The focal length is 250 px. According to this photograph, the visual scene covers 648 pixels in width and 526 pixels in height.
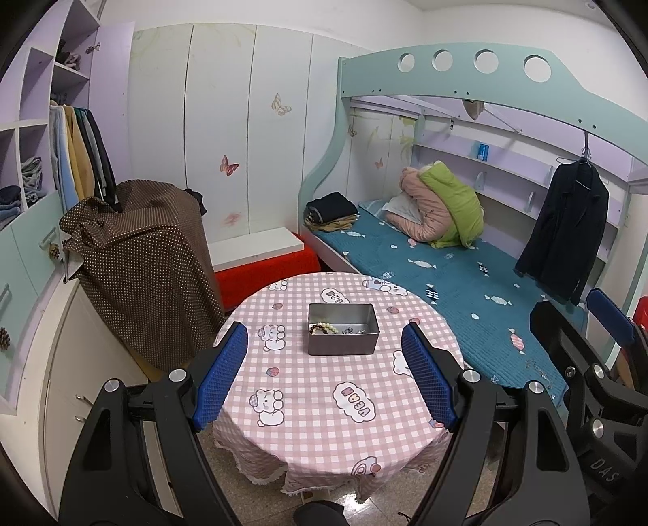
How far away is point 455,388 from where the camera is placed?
7.1 cm

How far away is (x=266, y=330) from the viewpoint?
548 millimetres

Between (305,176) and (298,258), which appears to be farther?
(305,176)

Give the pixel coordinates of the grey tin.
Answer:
[343,335]

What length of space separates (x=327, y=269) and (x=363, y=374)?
1.26 meters

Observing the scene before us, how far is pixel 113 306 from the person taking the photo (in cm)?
68.2

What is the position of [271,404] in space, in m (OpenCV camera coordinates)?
(-0.097, 0.260, 0.389)

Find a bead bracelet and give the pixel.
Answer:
(324, 328)

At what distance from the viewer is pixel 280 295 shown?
657 mm

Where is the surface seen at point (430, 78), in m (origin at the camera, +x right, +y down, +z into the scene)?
(0.498, -0.857, 0.862)

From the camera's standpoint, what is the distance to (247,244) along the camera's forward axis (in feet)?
5.04

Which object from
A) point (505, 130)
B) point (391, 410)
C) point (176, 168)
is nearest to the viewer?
point (391, 410)

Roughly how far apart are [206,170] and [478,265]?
1805 millimetres

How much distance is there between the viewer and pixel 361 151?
1.80 meters

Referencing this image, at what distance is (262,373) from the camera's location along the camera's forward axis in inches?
17.61

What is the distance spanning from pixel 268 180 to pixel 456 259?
4.366 ft

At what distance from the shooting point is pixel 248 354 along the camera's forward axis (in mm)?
484

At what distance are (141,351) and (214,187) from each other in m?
1.03

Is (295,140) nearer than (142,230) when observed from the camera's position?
No
